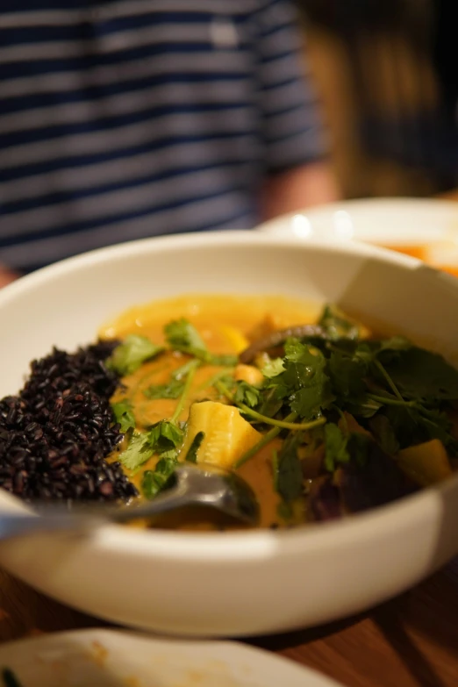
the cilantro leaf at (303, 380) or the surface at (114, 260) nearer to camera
the cilantro leaf at (303, 380)
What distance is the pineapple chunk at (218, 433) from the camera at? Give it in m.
0.40 meters
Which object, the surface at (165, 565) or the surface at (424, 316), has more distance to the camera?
the surface at (424, 316)
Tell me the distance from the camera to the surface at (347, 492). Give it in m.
0.35 meters
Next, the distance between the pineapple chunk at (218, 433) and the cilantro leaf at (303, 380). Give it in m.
0.04 meters
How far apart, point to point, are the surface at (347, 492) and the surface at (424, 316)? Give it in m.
0.14 meters
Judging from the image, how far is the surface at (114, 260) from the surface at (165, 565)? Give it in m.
0.22 meters
